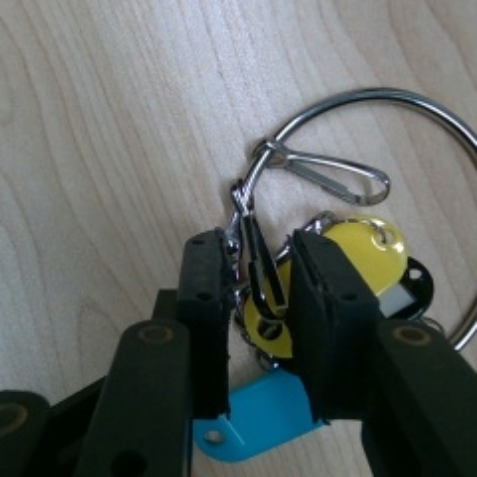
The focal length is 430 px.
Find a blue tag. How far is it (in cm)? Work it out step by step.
Position in the image: (269, 420)
Edges: (237, 389), (267, 450)
Size in pixels = sqrt((267 - 237)**2 + (450 - 389)**2) = 68 px
True size ~ 2.0 cm
Distance = focal length * true size / size in pixels = 430 * 2.0 / 68 = 12.6 cm
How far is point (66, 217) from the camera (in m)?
0.12
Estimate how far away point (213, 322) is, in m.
0.07
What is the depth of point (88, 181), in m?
0.12
